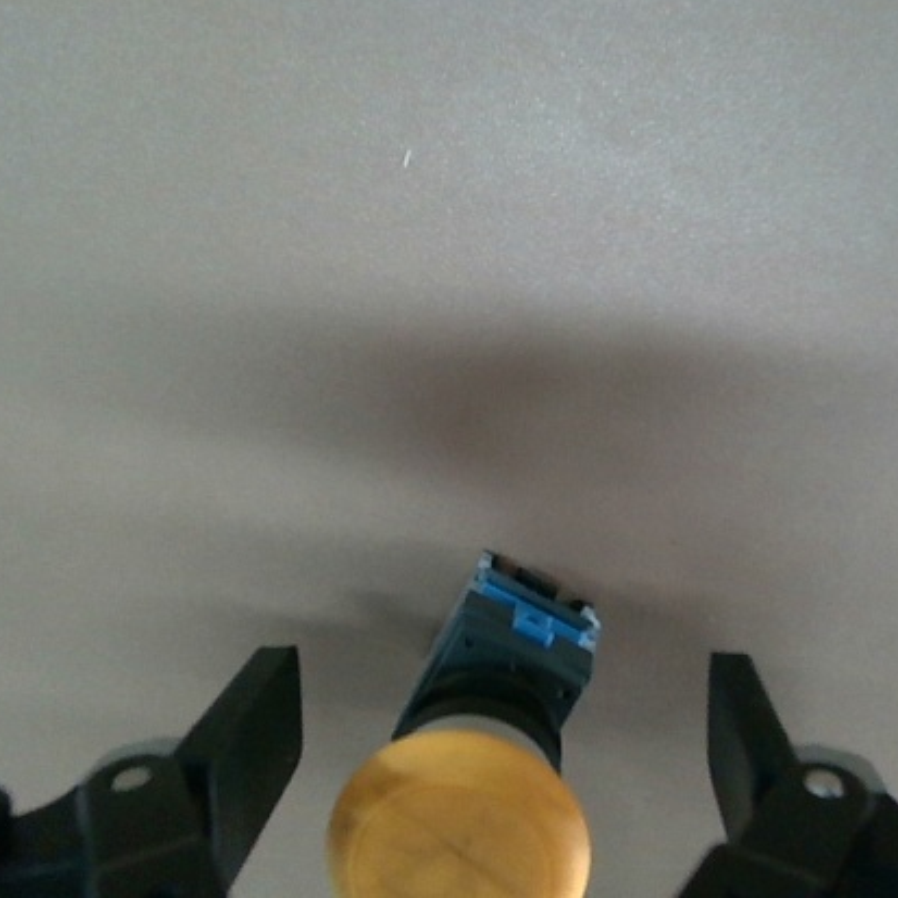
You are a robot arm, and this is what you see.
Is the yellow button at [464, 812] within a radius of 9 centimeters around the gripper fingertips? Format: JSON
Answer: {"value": true}
